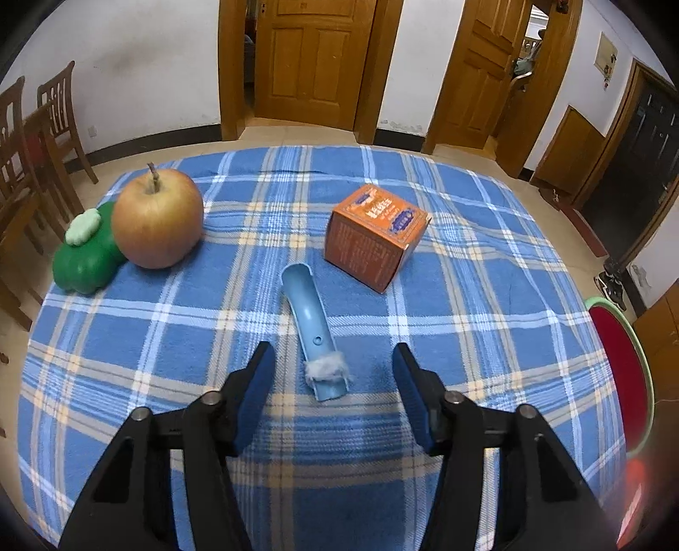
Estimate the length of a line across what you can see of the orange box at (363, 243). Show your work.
Real size ≈ 6.0 cm
Edge pixels: (346, 272), (395, 195)
Size in the image = √((395 − 346)² + (272 − 195)²) = 91 px
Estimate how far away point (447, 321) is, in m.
0.161
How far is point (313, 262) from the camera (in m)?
0.178
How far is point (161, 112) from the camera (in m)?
1.129
